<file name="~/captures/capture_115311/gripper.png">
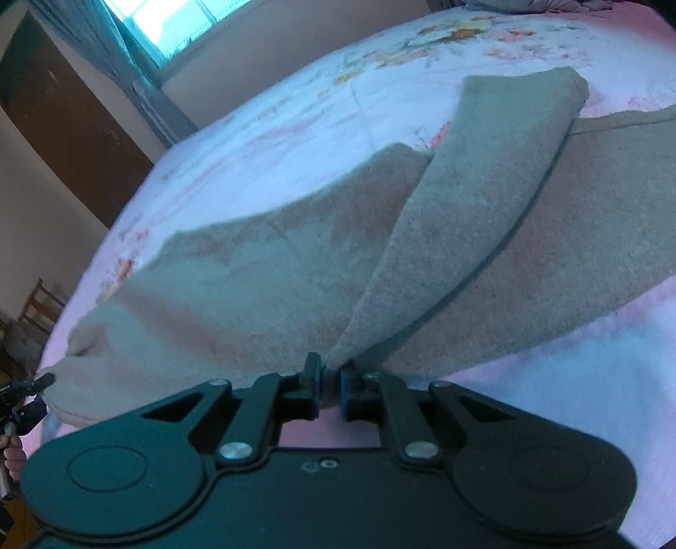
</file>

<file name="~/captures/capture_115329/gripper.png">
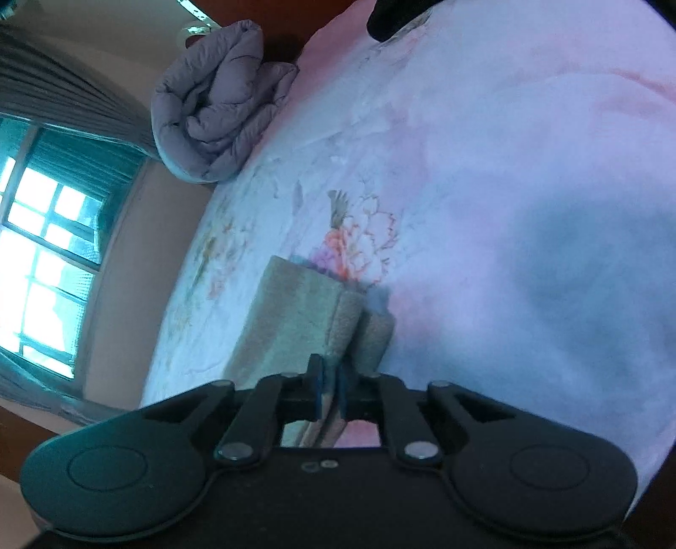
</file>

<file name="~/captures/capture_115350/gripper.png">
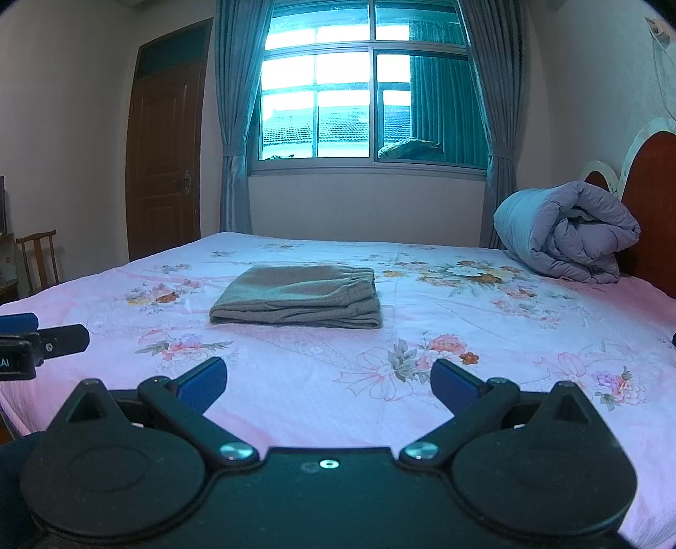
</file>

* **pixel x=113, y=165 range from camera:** 83.6 in
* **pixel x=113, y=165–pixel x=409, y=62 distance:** 99.5 in
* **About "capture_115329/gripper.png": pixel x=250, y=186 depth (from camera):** 22.2 in
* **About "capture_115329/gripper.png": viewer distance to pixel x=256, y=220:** 17.1 in
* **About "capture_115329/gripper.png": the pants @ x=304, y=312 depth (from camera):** 7.1 in
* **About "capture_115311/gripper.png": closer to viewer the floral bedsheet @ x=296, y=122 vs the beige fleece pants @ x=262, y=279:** The beige fleece pants
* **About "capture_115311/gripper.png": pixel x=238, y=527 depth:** 1.5 in
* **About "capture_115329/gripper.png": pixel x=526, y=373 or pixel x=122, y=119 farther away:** Pixel x=122, y=119
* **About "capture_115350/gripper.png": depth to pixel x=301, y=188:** 77.6 in
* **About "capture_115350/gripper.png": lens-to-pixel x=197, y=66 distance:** 72.1 in
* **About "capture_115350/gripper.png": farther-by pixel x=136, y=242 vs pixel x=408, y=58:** 24.3 in
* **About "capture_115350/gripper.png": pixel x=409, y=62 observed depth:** 68.1 in
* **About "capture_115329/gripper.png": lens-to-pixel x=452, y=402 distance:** 3.0 in
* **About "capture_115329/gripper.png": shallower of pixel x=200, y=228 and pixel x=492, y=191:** Pixel x=492, y=191
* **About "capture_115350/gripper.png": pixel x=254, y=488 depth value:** 1.8 in
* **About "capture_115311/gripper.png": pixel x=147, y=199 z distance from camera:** 33.3 in
